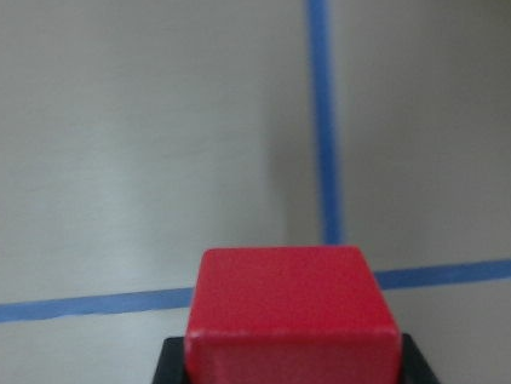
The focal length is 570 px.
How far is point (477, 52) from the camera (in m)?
0.27
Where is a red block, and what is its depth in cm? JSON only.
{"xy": [293, 337], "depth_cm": 13.5}
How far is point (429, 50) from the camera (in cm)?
27.5
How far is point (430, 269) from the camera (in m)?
0.29
